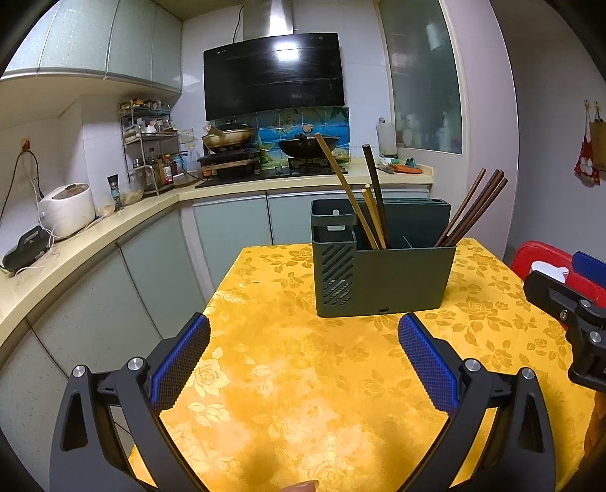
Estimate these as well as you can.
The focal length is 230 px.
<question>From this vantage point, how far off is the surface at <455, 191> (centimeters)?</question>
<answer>73.8</answer>
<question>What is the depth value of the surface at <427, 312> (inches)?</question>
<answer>12.8</answer>
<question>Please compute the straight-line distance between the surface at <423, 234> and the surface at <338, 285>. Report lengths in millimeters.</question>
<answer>151</answer>
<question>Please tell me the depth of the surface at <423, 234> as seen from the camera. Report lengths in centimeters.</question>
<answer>31.8</answer>
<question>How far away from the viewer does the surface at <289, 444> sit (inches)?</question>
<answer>6.7</answer>
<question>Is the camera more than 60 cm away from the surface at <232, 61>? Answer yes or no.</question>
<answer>yes</answer>
